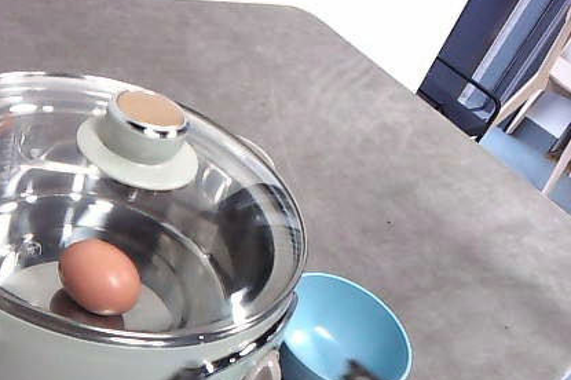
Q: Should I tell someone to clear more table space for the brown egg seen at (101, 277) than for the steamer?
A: No.
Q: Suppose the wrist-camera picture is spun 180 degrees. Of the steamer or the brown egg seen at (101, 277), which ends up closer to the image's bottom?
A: The brown egg.
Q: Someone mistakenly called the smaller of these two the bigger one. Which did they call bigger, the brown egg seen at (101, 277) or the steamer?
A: The brown egg.
